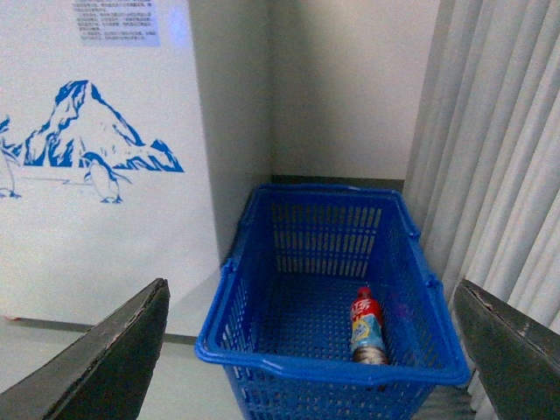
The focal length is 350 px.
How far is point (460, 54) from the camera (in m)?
0.646
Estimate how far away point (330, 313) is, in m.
0.795
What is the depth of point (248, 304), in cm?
64.8
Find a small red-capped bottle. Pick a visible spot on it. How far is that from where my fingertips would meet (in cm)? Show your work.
Where the fingertips would meet: at (307, 292), depth ≈ 10.0 cm
Small red-capped bottle: at (366, 326), depth ≈ 70.0 cm
Forward = object depth − fingertip depth = 70.0 − 10.0 = 60.0 cm
Right of the fingertips ≈ 16.5 cm
Down from the fingertips ≈ 20.4 cm
Straight-line distance = √(forward² + right² + down²) = √(60.0² + 16.5² + 20.4²) = 65.5 cm
